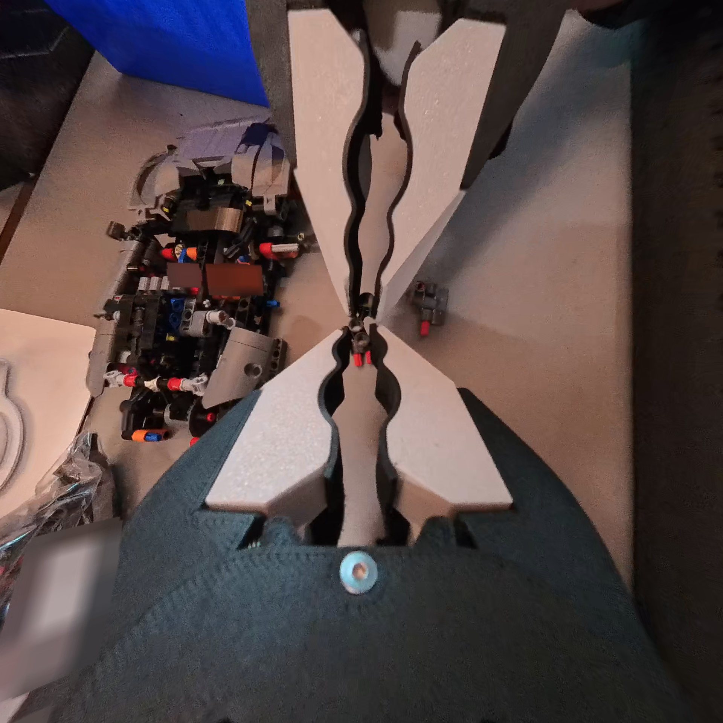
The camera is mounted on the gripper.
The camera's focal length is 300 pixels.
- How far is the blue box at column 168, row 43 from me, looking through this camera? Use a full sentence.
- Relative to the camera, the blue box at column 168, row 43 sits at a depth of 9.5 in.
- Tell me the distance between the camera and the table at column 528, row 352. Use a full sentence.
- The depth of the table at column 528, row 352 is 6.9 in.
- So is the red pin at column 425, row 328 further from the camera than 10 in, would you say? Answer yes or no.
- no
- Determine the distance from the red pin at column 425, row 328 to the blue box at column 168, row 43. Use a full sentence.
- The red pin at column 425, row 328 and the blue box at column 168, row 43 are 12.1 in apart.
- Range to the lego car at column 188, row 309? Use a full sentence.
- The camera sees the lego car at column 188, row 309 at a depth of 6.8 in.
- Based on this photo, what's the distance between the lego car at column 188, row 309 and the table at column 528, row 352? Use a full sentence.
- The real-world distance between the lego car at column 188, row 309 and the table at column 528, row 352 is approximately 7.7 in.
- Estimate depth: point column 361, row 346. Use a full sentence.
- Along the camera's viewing axis, point column 361, row 346 is 5.6 in out.
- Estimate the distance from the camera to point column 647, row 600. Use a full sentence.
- The distance from the camera to point column 647, row 600 comes out to 5.3 in.
